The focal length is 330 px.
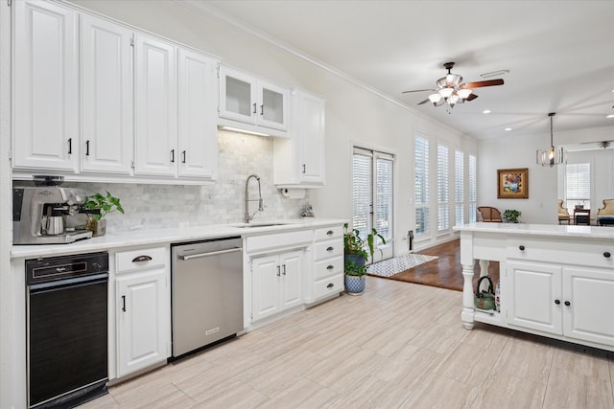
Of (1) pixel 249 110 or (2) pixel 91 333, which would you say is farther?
(1) pixel 249 110

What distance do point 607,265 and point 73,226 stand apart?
367 centimetres

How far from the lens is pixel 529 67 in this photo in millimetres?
4648

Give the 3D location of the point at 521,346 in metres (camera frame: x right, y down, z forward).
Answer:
(1.70, 1.12, 2.61)

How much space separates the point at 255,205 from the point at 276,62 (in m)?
1.74

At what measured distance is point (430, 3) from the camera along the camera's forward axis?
10.3 feet

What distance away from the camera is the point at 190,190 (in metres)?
3.03

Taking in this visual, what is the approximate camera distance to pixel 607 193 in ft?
34.1

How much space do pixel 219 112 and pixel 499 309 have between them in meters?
2.98

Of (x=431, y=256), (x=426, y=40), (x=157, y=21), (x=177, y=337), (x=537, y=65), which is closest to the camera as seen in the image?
(x=177, y=337)

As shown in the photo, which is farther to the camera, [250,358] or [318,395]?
[250,358]

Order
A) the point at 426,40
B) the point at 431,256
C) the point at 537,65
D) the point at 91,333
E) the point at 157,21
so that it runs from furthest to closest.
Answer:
the point at 431,256 → the point at 537,65 → the point at 426,40 → the point at 157,21 → the point at 91,333

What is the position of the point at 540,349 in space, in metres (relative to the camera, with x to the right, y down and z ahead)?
(1.81, 1.12, 2.56)

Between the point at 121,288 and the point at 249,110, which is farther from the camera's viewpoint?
the point at 249,110

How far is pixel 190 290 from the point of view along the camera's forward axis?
2.42 meters

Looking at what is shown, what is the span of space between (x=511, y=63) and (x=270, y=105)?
11.4ft

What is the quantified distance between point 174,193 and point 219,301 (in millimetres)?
1028

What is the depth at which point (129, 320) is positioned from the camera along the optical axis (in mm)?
2092

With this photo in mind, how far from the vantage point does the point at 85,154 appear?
84.4 inches

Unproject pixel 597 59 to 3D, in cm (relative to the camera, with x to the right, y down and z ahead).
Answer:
(388, -194, 441)

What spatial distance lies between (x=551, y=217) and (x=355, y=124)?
7386mm

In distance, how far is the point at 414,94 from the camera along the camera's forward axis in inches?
229

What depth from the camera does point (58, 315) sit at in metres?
1.81
